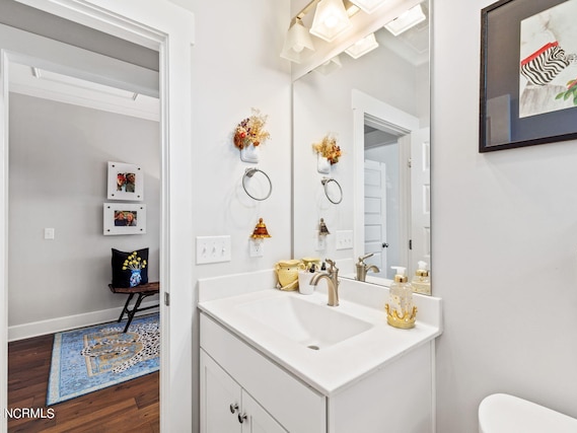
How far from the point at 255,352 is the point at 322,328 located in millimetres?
420

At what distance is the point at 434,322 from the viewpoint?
99 centimetres

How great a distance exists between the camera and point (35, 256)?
293 cm

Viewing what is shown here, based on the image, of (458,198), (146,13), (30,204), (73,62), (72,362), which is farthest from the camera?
(30,204)

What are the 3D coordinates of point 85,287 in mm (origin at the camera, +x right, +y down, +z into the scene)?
(-2322, 813, 3182)

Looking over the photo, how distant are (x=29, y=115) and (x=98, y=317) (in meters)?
2.32

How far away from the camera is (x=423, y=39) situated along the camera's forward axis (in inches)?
41.6

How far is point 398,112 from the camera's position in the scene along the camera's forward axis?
1168mm

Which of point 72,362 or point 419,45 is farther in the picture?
point 72,362

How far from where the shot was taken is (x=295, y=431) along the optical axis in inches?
28.4

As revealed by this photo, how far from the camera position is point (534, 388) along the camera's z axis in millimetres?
798

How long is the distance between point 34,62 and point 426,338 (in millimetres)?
2149

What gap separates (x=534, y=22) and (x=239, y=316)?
1.34 meters

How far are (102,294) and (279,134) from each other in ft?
10.1

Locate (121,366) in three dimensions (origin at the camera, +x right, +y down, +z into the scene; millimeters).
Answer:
(-1376, 1235, 2287)

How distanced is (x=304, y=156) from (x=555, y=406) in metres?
1.35

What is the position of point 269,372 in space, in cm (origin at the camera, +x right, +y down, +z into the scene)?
(-6, 46, 81)

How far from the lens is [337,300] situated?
124cm

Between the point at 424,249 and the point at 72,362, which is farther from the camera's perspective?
the point at 72,362

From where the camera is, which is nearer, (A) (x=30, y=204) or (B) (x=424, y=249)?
(B) (x=424, y=249)

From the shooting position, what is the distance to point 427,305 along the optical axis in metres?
1.02

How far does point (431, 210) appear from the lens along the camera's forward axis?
103cm

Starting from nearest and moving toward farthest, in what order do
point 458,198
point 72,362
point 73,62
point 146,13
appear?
point 458,198 < point 146,13 < point 73,62 < point 72,362
